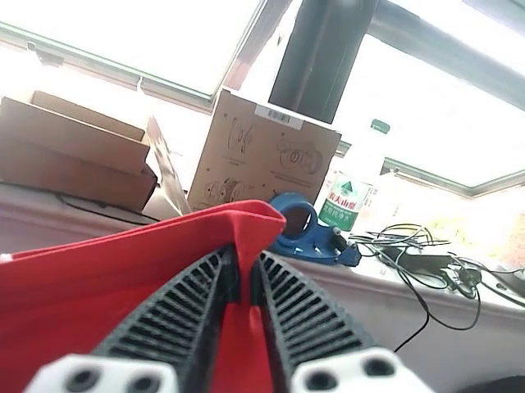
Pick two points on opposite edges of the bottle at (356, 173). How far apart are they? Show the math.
Physical size ~ 5.7 cm
Edge pixels: (341, 166), (374, 182)
Size in the image = sqrt((374 - 341)**2 + (182 - 166)**2) = 37 px
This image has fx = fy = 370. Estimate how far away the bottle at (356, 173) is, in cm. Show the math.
Depth = focal length * physical size / size in the image = 370 * 5.7 / 37 = 57.0 cm
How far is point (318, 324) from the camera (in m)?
0.093
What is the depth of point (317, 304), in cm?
10.0
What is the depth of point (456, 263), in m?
0.676
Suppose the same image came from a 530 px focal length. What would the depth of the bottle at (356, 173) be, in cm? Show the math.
Depth = focal length * physical size / size in the image = 530 * 5.7 / 37 = 81.6 cm
